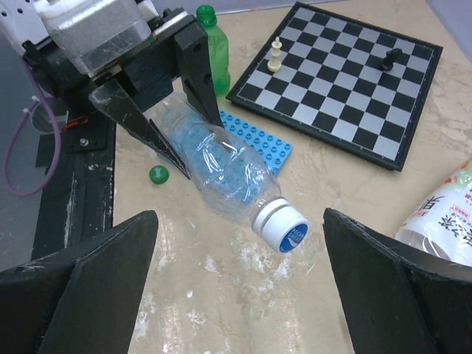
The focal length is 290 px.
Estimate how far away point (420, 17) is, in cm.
63.5
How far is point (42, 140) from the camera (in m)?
0.495
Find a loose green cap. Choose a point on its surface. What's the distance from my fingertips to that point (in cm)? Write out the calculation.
Where the fingertips would meet: at (239, 216), depth ~ 14.9 cm
Loose green cap: at (158, 174), depth ~ 45.6 cm
Ahead = object depth - fingertip depth = 45.6 - 14.9 = 30.7 cm
Right of the fingertips ~ -12.9 cm
Down from the fingertips ~ -2.9 cm
Total distance = sqrt(ahead**2 + right**2 + down**2) = sqrt(30.7**2 + (-12.9)**2 + (-2.9)**2) = 33.4 cm
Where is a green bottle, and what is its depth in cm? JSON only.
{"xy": [214, 44], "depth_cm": 44.1}
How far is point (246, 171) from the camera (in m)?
0.206
